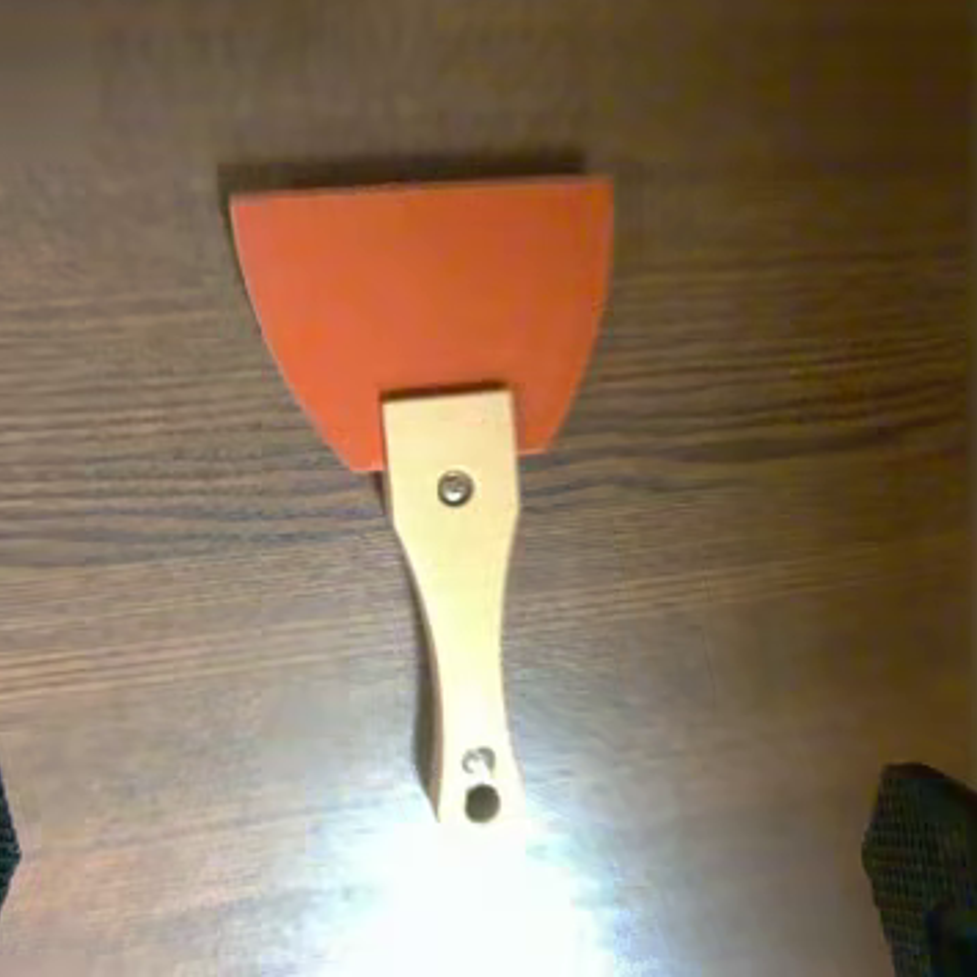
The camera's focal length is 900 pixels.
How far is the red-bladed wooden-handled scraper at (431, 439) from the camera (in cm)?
24.2
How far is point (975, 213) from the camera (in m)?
0.275
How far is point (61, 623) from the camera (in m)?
0.235
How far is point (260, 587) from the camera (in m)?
0.245
